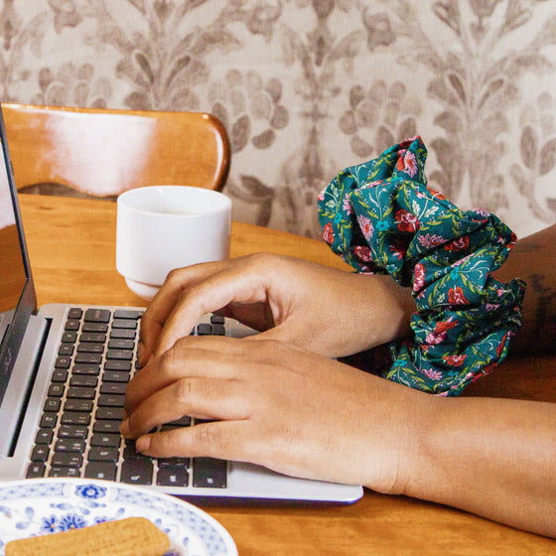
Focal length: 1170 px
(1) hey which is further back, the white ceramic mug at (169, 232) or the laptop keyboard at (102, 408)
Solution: The white ceramic mug is deeper.
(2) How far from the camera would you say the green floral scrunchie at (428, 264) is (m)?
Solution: The depth is 0.716 m.
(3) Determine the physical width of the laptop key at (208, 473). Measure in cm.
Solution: 1.7 cm wide.
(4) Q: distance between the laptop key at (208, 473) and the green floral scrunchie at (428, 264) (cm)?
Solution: Roughly 21.0 cm in a straight line.
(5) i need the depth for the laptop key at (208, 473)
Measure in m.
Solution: Somewhere near 0.588 m.
